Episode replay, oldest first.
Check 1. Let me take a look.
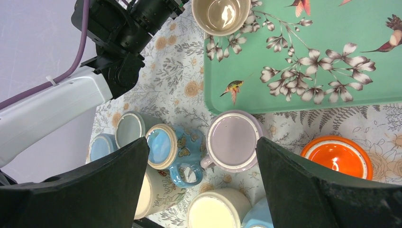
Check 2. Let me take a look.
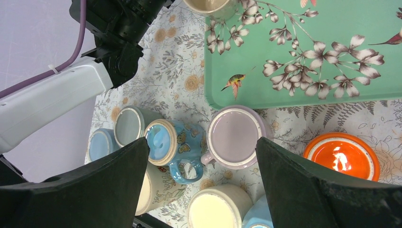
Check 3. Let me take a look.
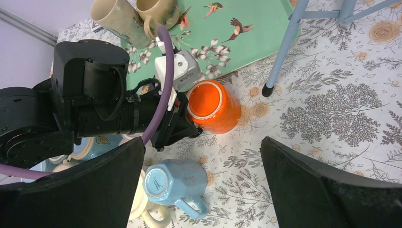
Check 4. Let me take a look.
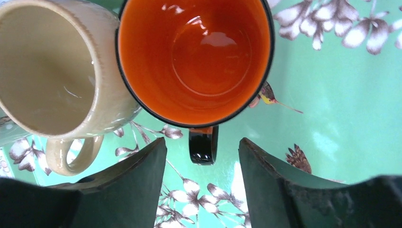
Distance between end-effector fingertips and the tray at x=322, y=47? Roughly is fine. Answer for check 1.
13 in
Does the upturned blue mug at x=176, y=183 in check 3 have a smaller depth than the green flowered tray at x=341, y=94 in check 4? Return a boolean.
False
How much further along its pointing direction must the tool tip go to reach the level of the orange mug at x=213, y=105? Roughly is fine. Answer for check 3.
6 in
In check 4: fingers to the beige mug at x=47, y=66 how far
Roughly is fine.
5 in
